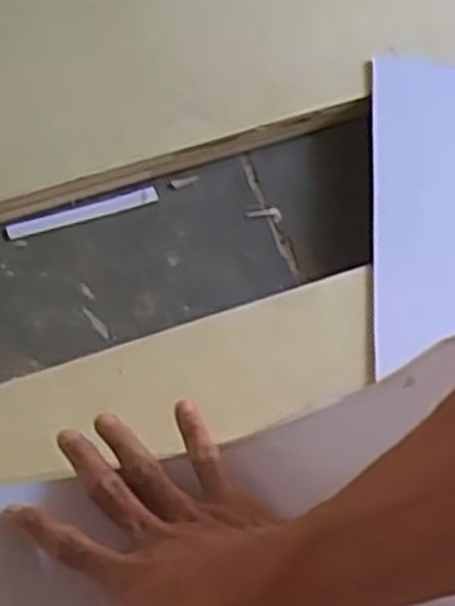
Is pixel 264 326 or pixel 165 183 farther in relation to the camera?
pixel 165 183

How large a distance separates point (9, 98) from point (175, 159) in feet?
0.851

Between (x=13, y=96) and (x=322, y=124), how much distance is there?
370 millimetres

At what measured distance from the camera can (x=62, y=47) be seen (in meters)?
1.031

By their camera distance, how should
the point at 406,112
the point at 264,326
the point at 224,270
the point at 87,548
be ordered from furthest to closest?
the point at 406,112, the point at 224,270, the point at 264,326, the point at 87,548

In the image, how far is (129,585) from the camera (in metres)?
0.424

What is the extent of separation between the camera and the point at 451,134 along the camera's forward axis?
101.1 cm

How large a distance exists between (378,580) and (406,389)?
129 mm

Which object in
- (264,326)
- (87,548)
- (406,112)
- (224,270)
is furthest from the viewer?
(406,112)

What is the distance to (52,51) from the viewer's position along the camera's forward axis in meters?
1.031

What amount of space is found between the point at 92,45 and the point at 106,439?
669mm

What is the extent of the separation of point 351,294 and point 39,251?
1.003 feet

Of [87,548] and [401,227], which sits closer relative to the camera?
[87,548]

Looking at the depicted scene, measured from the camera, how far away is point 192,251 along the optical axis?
0.880 m

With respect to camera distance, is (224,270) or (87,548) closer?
(87,548)

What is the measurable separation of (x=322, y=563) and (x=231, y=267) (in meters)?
0.547

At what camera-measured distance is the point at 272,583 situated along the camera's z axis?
362 millimetres

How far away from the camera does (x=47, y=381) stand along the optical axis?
0.749 m

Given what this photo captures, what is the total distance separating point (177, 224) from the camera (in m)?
0.892

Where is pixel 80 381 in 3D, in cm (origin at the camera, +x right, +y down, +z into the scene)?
(-13.0, 6.9, 75.3)

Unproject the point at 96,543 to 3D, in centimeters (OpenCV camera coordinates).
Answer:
(-6.8, 12.5, 44.6)

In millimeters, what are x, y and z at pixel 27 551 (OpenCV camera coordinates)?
(-108, 134, 461)

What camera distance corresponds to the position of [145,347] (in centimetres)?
76.8
